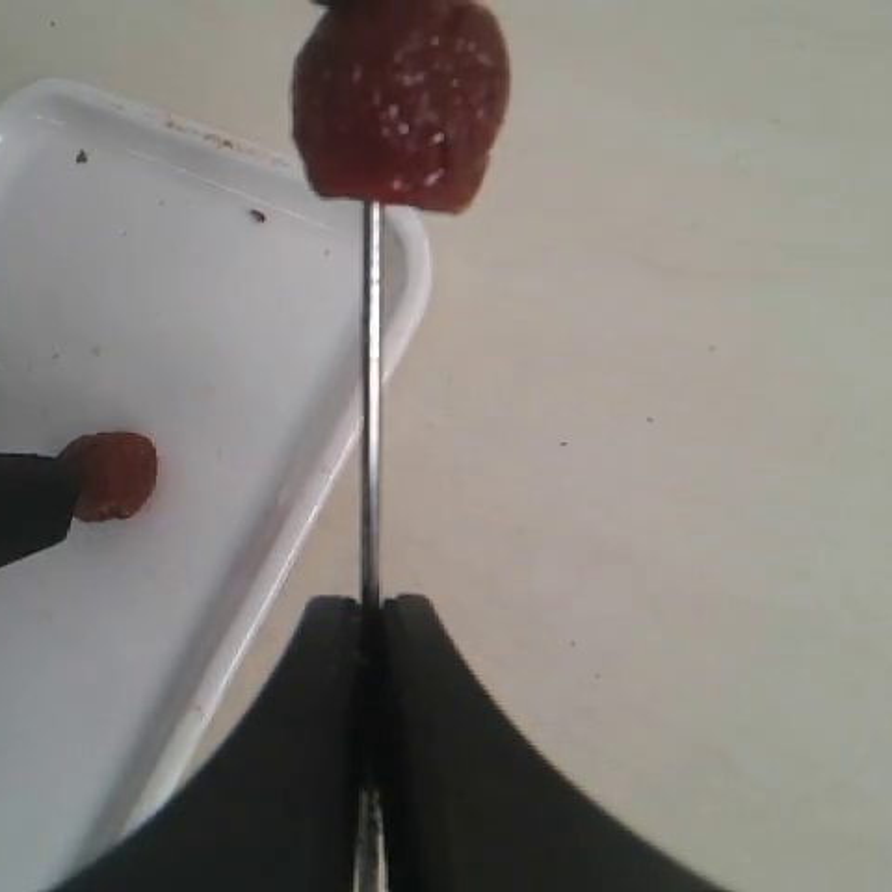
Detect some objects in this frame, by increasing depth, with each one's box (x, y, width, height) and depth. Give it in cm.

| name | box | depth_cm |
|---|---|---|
| dark red meat chunk | [292, 0, 219, 212] | 9.4 |
| dark red meat chunk | [59, 431, 99, 91] | 24.8 |

